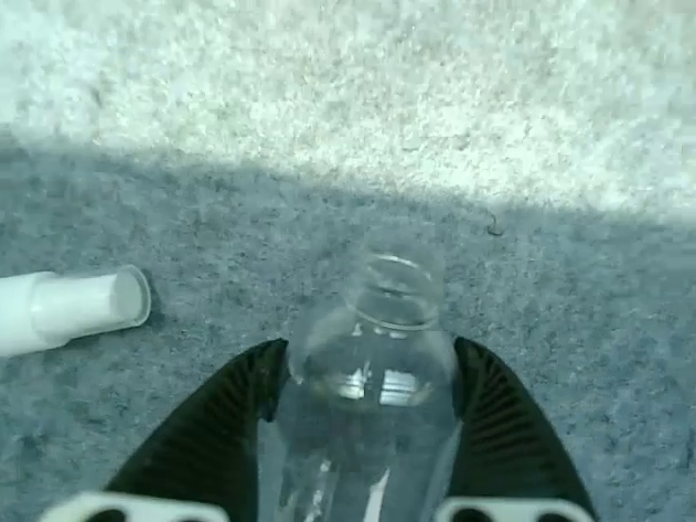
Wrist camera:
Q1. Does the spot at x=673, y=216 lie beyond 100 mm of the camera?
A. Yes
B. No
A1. A.

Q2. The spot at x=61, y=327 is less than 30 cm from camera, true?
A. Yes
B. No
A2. A.

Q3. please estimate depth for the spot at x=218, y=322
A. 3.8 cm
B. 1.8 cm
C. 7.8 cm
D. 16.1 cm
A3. D.

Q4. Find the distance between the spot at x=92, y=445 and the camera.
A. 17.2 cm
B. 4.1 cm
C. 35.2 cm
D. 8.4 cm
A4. A.

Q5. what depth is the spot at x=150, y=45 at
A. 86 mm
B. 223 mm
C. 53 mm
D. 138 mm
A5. D.

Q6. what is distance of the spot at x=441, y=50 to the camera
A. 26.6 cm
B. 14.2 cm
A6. B.

